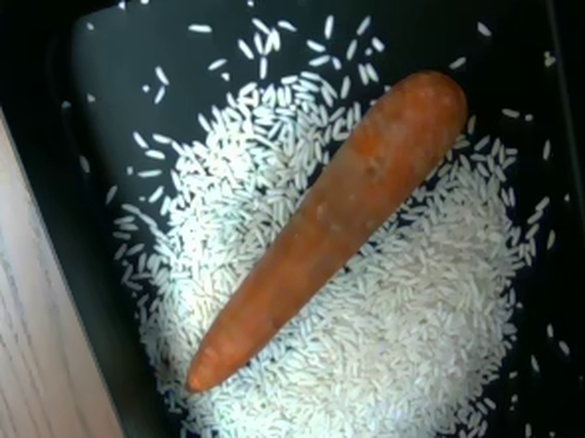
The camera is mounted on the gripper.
### right or left: where does the black tray at (46, 171) have to go to get to the carrot?
(1) left
(2) right
2

### Is the carrot too wide to be grasped by fingers that can open only to 5 centimetres?
(1) Yes
(2) No
2

